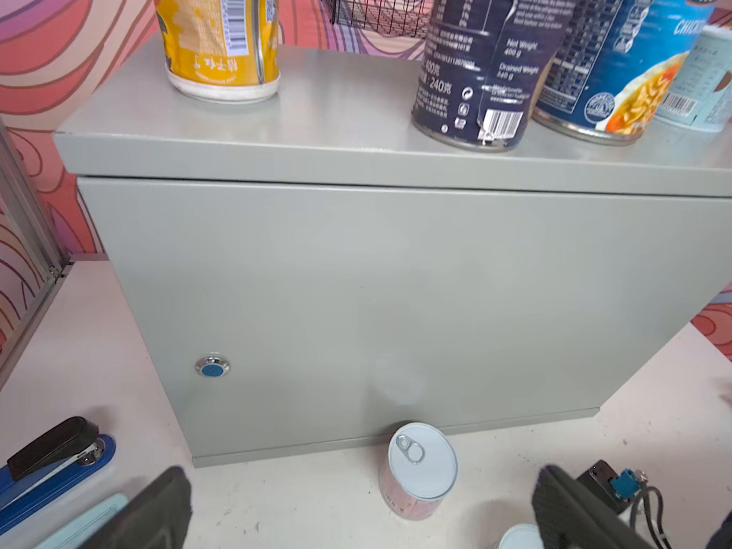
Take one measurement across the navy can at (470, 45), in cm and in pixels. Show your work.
Actual size ≈ 6.5 cm
Edges: (427, 35), (547, 64)
Size in the image = sqrt((547 - 427)^2 + (64 - 35)^2) = 123 px
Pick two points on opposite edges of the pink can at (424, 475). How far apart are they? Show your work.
Actual size ≈ 7.1 cm
Edges: (386, 456), (451, 489)
Size in the image = sqrt((451 - 386)^2 + (489 - 456)^2) = 73 px
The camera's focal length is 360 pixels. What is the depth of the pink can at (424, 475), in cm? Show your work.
Distance = focal length * actual size / size in the image = 360 * 7.1 / 73 = 35.0 cm
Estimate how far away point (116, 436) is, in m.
0.409
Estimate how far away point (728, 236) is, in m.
0.299
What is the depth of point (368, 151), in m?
0.195
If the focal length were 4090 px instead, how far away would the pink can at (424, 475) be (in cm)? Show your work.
Distance = focal length * actual size / size in the image = 4090 * 7.1 / 73 = 397.8 cm
